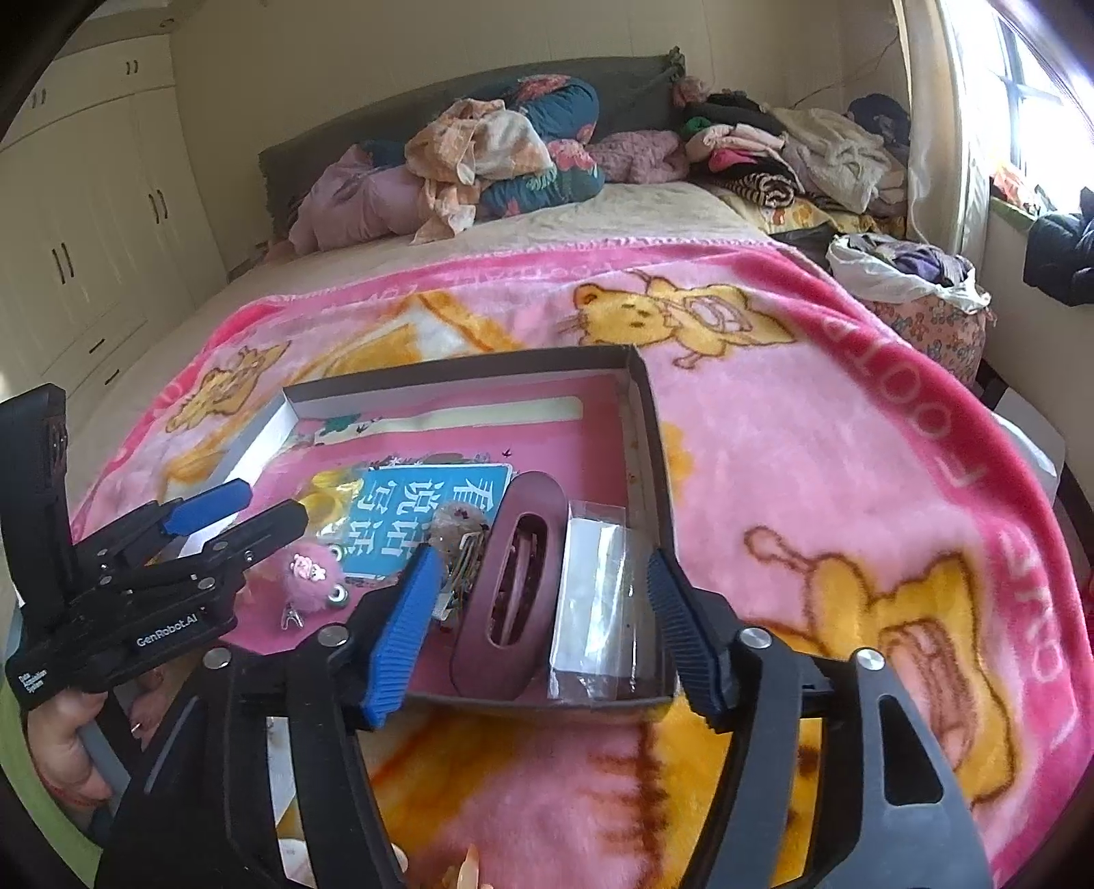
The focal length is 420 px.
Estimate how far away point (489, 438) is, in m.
0.28
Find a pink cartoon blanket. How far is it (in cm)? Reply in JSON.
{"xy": [848, 495], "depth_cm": 19.4}
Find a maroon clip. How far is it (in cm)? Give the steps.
Pixel: (507, 621)
Endpoints: (476, 578), (557, 597)
Apparent size = sqrt((557 - 476)**2 + (597 - 578)**2) = 83 px
True size ~ 3.2 cm
Distance from the camera = focal length * true size / apparent size = 420 * 3.2 / 83 = 16.2 cm
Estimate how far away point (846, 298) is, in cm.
36.8
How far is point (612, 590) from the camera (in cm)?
15.7
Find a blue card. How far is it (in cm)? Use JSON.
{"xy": [396, 505], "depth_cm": 23.9}
